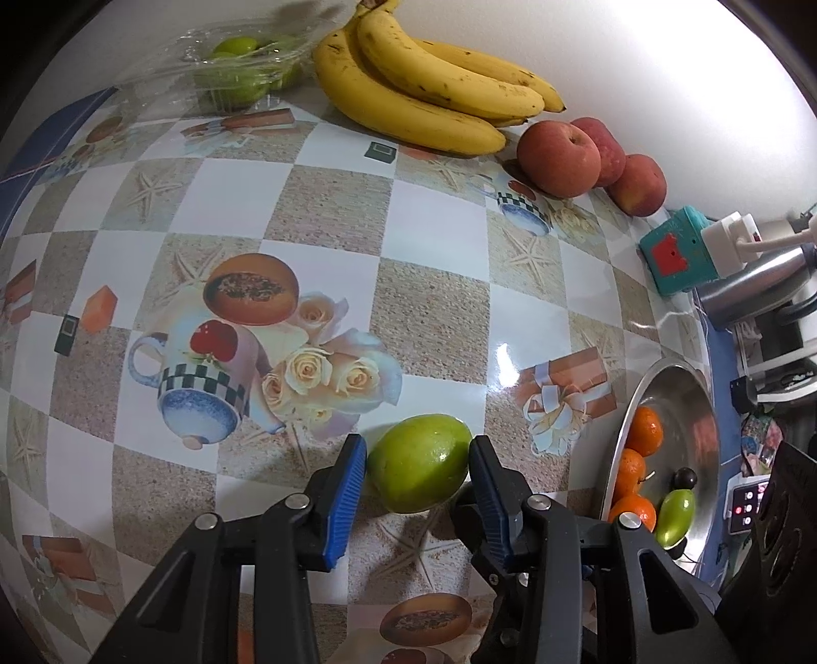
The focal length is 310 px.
Q: Which vertical edge of the frame is not the closest one to the bowl at (670, 386), right or left?
A: Left
Q: If one sentence says the bowl at (670, 386) is not left of centre and another says the bowl at (670, 386) is not right of centre, which sentence is wrong, the second or the first?
A: The second
